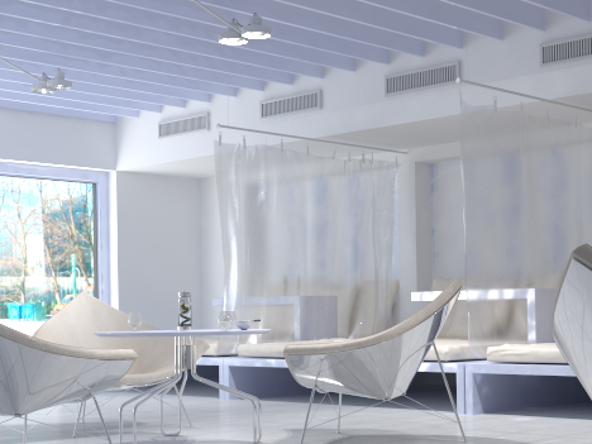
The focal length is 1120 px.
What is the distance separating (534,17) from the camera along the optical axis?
24.1ft

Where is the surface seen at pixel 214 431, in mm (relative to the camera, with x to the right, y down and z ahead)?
(-423, 1092, 5841)

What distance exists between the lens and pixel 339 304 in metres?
8.91

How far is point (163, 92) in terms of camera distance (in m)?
9.65

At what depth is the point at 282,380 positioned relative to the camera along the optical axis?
8393 millimetres

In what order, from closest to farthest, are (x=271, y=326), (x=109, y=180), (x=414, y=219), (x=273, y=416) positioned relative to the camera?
(x=273, y=416) < (x=271, y=326) < (x=414, y=219) < (x=109, y=180)

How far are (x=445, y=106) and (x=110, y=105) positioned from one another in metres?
3.41

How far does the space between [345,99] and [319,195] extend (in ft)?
2.56

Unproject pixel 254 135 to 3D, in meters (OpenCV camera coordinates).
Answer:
(-0.33, -0.71, 9.53)

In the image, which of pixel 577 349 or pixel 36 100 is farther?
pixel 36 100

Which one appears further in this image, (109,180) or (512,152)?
(109,180)

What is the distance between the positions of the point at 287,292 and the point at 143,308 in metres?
2.87

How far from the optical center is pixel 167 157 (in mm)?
10398

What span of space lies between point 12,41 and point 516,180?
11.7ft

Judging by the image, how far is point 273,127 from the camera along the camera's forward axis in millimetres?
9358

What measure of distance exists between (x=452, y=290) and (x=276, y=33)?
3.13 metres

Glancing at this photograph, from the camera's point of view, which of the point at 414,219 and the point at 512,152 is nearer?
the point at 512,152

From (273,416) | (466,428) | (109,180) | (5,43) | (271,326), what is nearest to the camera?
(466,428)

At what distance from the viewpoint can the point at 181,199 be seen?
452 inches

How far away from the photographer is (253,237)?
838 cm

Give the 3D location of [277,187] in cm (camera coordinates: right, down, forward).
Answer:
(-13, -25, 861)

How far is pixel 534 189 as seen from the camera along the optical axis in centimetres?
706

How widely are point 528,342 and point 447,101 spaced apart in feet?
6.49
